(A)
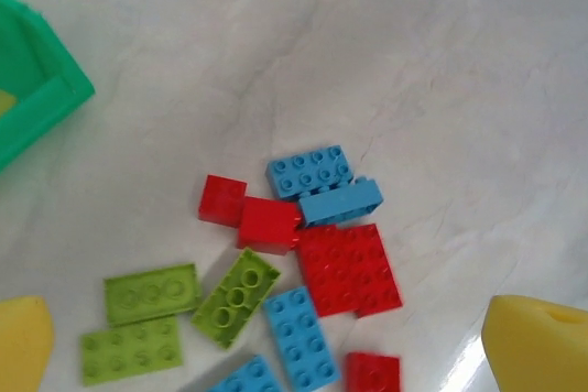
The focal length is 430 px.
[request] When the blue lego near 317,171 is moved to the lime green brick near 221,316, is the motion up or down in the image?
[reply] down
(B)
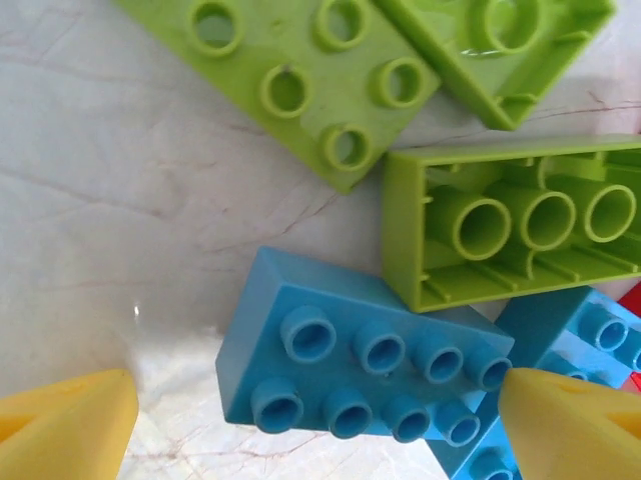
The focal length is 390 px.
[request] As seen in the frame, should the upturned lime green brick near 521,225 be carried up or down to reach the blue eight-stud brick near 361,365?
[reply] down
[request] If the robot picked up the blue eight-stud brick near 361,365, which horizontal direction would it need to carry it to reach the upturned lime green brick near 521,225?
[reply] right
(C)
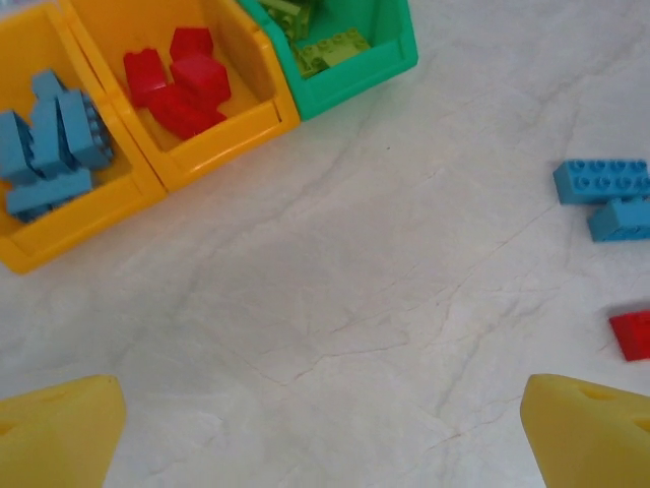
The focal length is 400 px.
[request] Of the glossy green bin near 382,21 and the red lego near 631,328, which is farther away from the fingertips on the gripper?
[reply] the glossy green bin
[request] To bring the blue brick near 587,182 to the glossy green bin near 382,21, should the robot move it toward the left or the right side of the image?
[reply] left
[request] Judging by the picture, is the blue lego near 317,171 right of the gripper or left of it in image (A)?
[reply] right
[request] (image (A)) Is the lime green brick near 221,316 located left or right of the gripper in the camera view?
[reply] left
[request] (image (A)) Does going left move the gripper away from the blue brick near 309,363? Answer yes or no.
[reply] yes
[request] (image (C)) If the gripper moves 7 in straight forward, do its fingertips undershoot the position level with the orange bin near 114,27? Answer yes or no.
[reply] yes
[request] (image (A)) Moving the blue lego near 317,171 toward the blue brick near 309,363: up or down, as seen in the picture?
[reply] down
